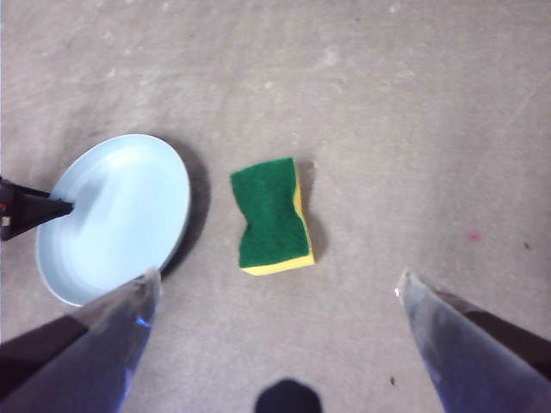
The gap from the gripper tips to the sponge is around 21cm.
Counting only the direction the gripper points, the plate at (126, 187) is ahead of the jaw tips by 32cm.
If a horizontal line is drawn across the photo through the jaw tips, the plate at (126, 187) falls above it.
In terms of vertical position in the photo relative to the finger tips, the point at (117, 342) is further down.
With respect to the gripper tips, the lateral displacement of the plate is 18cm left.
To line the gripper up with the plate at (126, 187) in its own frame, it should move 18cm left and 7cm down.
